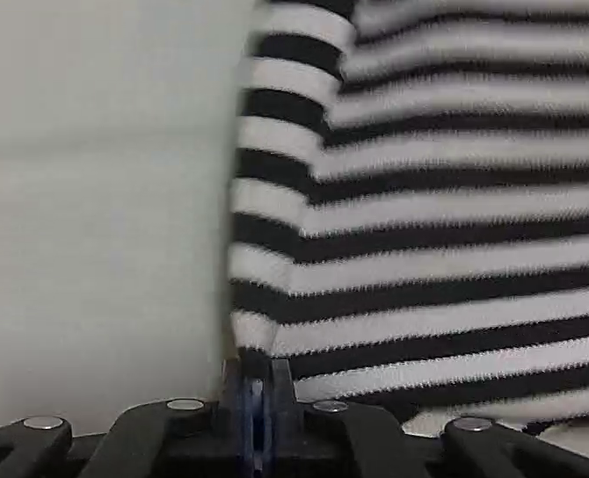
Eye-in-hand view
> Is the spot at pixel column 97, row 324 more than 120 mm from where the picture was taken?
yes
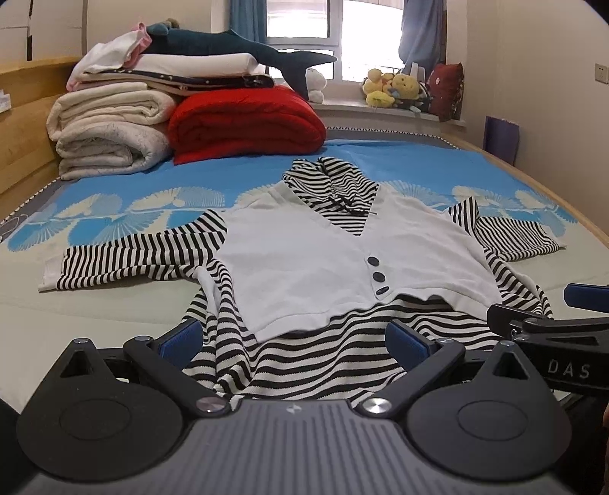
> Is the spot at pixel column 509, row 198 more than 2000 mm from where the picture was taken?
no
